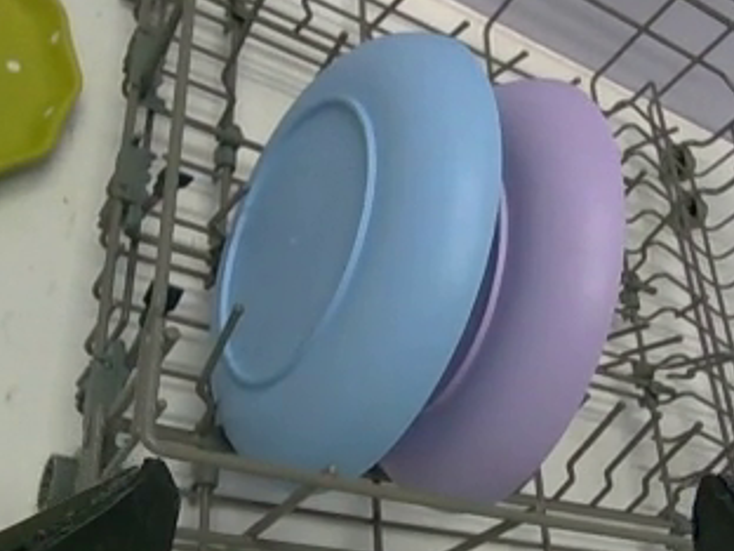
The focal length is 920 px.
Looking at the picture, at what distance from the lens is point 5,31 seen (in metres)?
0.531

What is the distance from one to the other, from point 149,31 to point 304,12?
0.626ft

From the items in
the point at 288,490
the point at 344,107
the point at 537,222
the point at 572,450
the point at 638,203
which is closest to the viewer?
the point at 537,222

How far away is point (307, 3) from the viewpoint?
650 millimetres

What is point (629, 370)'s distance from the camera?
66.3 cm

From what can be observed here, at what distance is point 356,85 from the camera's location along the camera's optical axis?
376 millimetres

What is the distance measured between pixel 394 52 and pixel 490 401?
141 millimetres

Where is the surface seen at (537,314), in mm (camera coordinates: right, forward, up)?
(62, 332, -14)

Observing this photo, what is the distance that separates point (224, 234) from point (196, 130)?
0.099 metres

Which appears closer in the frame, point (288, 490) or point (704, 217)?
point (288, 490)

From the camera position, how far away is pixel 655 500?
1.976ft

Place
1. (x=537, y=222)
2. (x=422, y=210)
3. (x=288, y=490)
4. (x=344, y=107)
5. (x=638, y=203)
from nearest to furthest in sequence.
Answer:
1. (x=422, y=210)
2. (x=537, y=222)
3. (x=344, y=107)
4. (x=288, y=490)
5. (x=638, y=203)

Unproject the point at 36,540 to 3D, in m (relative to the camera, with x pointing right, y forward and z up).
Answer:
(-0.039, 0.112, -0.032)

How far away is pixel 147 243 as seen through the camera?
0.472 metres

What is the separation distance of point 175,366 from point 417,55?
21.3cm

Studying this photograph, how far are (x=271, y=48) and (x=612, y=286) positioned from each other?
363 millimetres

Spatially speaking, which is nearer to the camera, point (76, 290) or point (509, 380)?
point (509, 380)

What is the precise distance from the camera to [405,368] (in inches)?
12.30

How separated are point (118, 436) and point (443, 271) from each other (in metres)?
0.157

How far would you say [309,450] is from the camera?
0.339 meters

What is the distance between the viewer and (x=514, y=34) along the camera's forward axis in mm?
783

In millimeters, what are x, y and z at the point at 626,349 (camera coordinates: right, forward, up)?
(195, 672, -55)

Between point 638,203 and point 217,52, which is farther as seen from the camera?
point 638,203
